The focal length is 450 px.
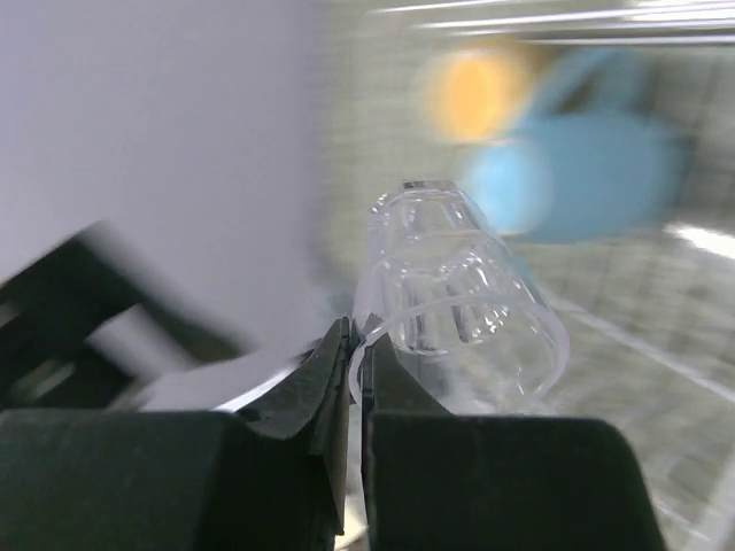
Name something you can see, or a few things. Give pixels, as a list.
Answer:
- clear plastic cup [459, 299]

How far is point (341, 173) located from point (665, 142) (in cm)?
47.8

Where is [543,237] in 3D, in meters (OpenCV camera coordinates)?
(0.104, -0.022, 0.278)

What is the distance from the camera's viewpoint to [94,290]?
25.1 centimetres

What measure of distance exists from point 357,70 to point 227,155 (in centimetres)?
24.5

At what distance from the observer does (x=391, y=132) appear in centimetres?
55.7

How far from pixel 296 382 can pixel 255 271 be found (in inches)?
29.40

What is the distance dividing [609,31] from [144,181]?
0.607 metres

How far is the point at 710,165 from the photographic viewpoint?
27.2cm

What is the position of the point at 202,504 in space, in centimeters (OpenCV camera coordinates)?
(-1.2, 1.6, 3.1)

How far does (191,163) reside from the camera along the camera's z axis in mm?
675

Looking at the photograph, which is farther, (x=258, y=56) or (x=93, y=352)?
(x=258, y=56)

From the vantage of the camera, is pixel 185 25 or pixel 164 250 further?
pixel 164 250

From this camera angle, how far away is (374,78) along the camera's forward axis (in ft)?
1.842

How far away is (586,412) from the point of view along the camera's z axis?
0.394 metres

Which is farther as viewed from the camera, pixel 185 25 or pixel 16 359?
pixel 185 25

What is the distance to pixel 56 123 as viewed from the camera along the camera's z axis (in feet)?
1.872

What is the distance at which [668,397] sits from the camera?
326mm
